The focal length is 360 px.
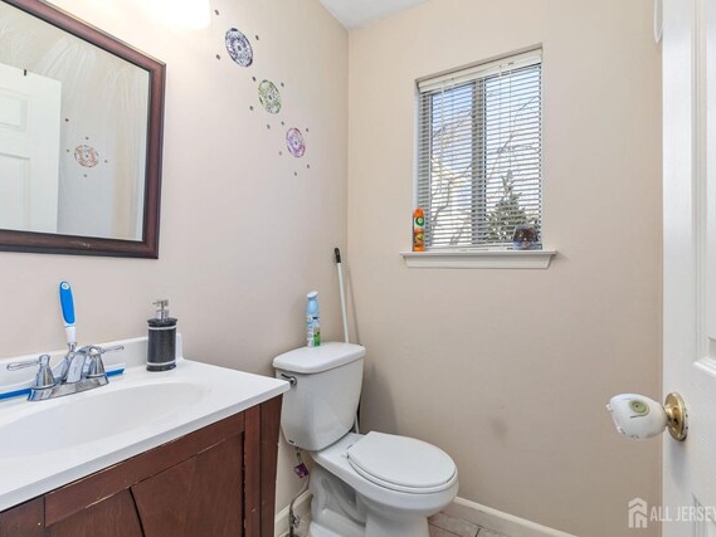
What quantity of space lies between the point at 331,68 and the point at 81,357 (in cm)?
167

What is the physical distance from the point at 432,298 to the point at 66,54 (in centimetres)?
151

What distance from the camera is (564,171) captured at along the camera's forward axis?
1.41 m

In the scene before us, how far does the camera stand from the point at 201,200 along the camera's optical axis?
122cm

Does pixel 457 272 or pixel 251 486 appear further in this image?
pixel 457 272

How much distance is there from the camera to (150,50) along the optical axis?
108cm

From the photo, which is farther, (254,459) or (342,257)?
(342,257)

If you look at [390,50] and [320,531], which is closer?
[320,531]

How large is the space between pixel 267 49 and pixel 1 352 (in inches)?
53.0

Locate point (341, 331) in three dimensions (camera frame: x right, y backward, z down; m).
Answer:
(-0.09, -1.90, 0.34)

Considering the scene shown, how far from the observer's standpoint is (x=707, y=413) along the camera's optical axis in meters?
0.42

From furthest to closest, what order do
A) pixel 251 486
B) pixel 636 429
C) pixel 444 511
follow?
pixel 444 511 > pixel 251 486 > pixel 636 429

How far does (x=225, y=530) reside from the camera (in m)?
0.73

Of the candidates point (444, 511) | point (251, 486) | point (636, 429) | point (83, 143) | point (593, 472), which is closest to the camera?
point (636, 429)

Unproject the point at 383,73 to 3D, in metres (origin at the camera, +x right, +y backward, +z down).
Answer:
(0.13, -1.85, -1.01)

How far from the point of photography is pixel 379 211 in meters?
1.84

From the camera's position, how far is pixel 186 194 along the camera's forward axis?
3.87ft

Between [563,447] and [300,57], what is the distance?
2.00m

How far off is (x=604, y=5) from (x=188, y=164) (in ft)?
5.38

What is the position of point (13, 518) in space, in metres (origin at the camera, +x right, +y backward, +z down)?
(-0.43, -0.45, 0.31)

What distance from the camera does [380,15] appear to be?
182 centimetres

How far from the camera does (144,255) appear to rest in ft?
3.47

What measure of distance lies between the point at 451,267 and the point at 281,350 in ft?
2.76
